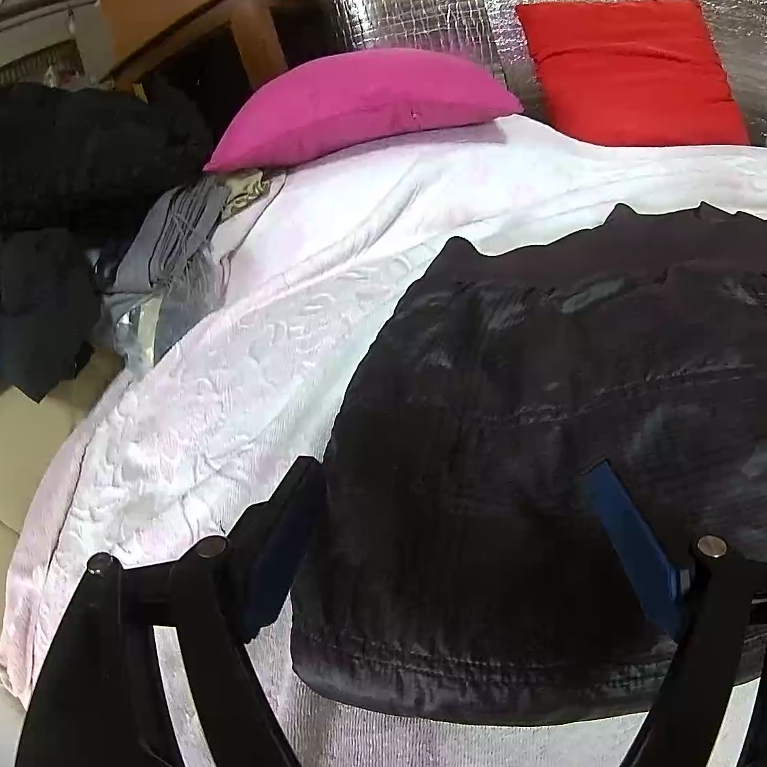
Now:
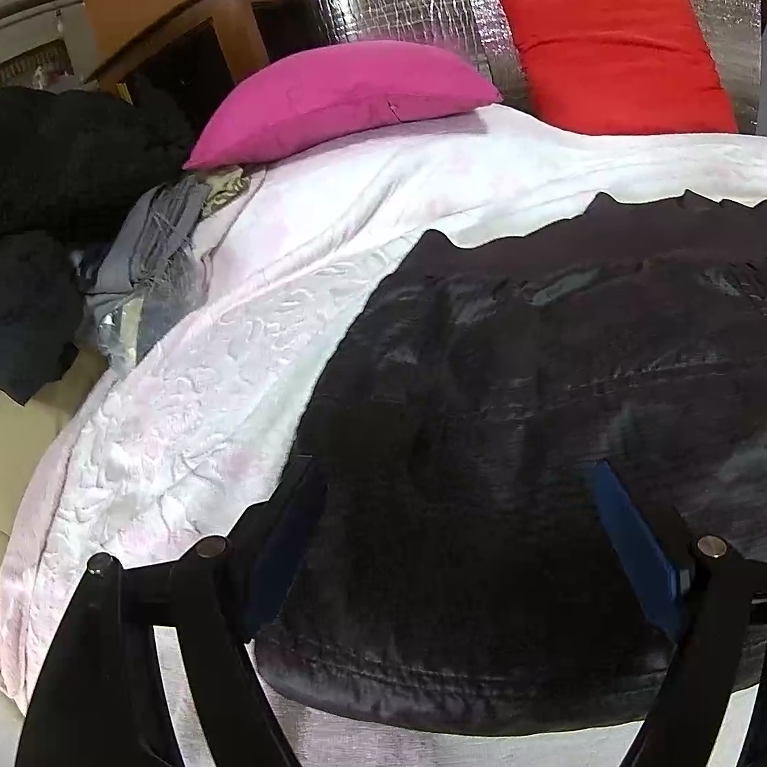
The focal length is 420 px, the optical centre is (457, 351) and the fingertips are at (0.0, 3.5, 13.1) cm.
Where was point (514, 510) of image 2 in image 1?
[543, 511]
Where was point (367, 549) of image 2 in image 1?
[408, 546]
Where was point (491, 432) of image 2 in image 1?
[525, 435]
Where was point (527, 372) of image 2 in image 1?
[559, 376]
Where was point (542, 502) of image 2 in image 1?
[571, 503]
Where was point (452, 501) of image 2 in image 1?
[485, 501]
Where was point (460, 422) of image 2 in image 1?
[495, 426]
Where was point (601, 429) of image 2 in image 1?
[634, 430]
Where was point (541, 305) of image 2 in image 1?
[570, 312]
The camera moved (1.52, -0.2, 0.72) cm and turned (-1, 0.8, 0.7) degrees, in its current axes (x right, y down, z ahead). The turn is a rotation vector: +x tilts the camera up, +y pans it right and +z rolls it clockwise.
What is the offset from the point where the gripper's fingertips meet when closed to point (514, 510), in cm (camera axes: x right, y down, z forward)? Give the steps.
Match in image 1: (543, 511)
Lens distortion: too large to triangulate
Estimated depth ~ 15.5 cm
Right of the camera ~ 2.2 cm
Down from the camera ~ 6.2 cm
Offset = (right, down, depth) - fingertips = (2.2, 6.2, 15.5) - (0.0, 3.5, 13.1) = (2.2, 2.7, 2.4) cm
Between the fingers? no
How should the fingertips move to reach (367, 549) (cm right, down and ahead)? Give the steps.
Match in image 1: (408, 546)
Lens distortion: too large to triangulate
Estimated depth ~ 15.8 cm
Right of the camera ~ -3.8 cm
Down from the camera ~ 8.2 cm
Offset = (right, down, depth) - fingertips = (-3.8, 8.2, 15.8) - (0.0, 3.5, 13.1) = (-3.8, 4.7, 2.7) cm
Between the fingers? no
